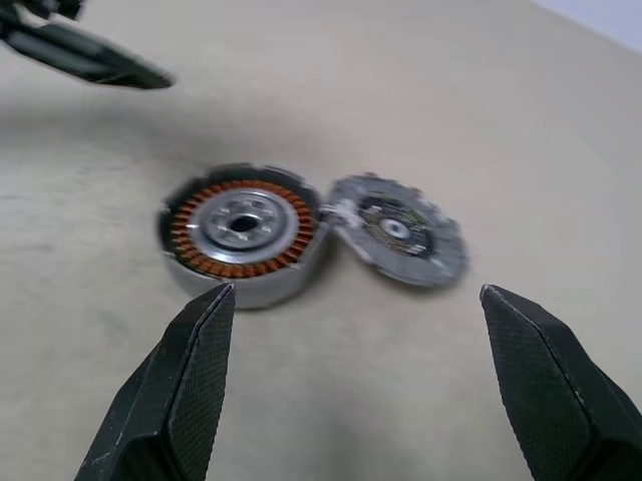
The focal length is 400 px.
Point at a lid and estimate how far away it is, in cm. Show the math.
Position in the image: (397, 230)
Endpoints: (340, 180), (453, 280)
Size in pixels = sqrt((453 - 340)**2 + (280 - 180)**2) = 151 px
True size ~ 8.7 cm
Distance from the camera = focal length * true size / size in pixels = 400 * 8.7 / 151 = 23.0 cm
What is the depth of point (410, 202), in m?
0.255
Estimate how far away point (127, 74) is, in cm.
21.1
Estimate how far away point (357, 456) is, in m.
0.153
